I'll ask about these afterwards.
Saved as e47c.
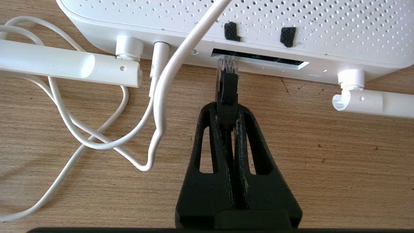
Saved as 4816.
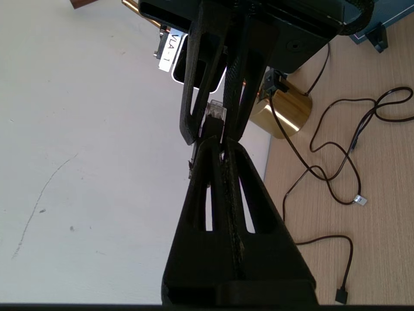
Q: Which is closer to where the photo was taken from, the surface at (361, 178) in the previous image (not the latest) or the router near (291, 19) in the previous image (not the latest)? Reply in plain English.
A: Looks like the router near (291, 19) in the previous image (not the latest).
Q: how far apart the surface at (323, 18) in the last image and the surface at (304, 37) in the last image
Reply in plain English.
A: 0.013 metres or so.
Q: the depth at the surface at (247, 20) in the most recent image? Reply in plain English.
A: It's about 0.155 metres away.
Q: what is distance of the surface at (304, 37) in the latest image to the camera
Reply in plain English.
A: About 0.168 metres.
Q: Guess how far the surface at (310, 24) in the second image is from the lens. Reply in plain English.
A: Estimated at 0.164 metres.
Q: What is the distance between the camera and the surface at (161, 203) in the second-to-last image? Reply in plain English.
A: Roughly 0.131 metres.
